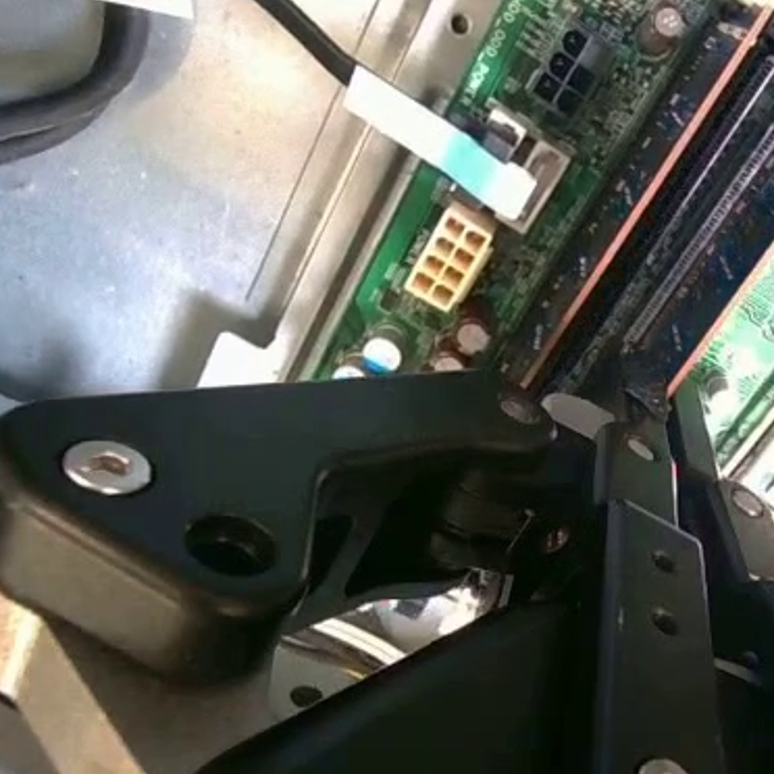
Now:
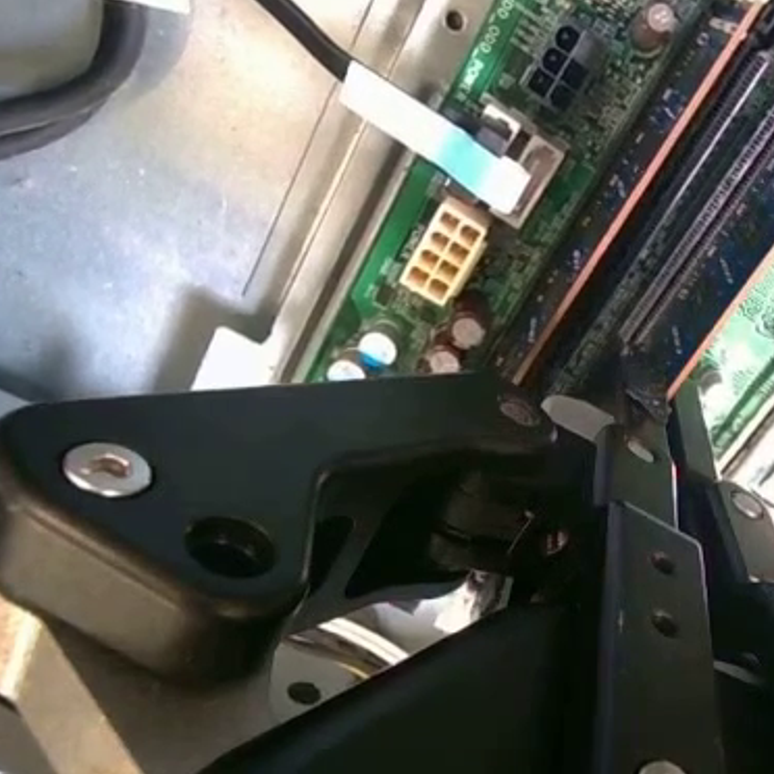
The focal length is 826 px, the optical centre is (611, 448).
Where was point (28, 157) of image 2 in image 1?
[30, 161]
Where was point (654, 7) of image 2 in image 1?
[662, 11]
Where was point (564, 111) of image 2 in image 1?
[571, 116]
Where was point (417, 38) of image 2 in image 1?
[422, 41]
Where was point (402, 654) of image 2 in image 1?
[400, 654]
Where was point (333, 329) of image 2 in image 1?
[338, 334]
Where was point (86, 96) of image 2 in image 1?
[88, 100]
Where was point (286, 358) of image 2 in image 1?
[289, 363]
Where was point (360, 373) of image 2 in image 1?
[362, 375]
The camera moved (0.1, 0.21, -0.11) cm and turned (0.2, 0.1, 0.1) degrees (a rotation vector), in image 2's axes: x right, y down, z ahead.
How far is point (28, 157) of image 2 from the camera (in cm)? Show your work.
In image 1: (30, 161)
Lens distortion: too large to triangulate
Depth by eye ≈ 17.4 cm
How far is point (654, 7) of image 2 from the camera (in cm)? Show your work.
In image 1: (662, 11)
Lens distortion: small
Without the rotation = (662, 11) rotated by (-0.2, -0.1, -0.1) degrees = (660, 15)
Parallax in y = 15 − 7 = 8 px, too small to triangulate
Depth by eye ≈ 14.1 cm
